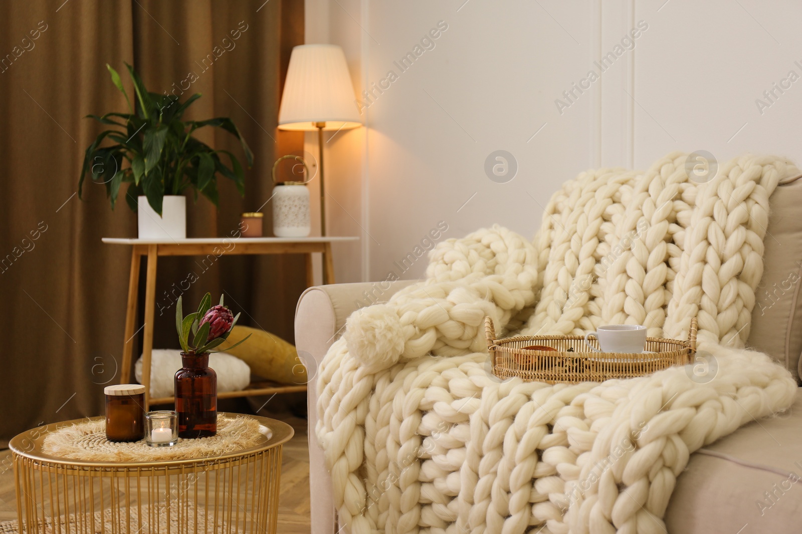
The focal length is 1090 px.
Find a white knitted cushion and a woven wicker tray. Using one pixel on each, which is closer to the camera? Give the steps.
White knitted cushion: pixel (172, 363), depth ≈ 332.9 cm
Woven wicker tray: pixel (581, 357), depth ≈ 215.2 cm
Compare the depths: 215.2 < 332.9
Closer to the camera: woven wicker tray
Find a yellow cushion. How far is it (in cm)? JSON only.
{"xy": [266, 355], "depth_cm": 353.5}
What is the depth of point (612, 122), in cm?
299.1
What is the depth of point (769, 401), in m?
2.072
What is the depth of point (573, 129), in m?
3.085
